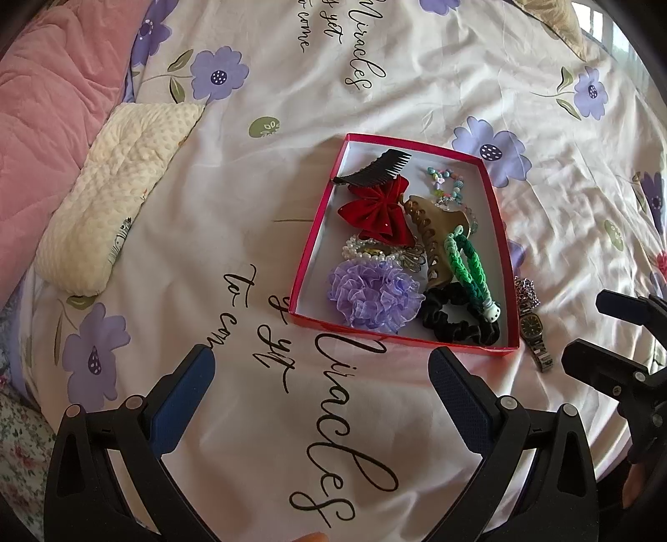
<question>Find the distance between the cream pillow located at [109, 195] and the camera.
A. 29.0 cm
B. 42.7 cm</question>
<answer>A.</answer>
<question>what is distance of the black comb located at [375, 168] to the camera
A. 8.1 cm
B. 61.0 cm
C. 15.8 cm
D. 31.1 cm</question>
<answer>D.</answer>
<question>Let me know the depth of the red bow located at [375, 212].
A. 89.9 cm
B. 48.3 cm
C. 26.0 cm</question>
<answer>C.</answer>
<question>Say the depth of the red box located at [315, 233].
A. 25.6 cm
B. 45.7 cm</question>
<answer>A.</answer>
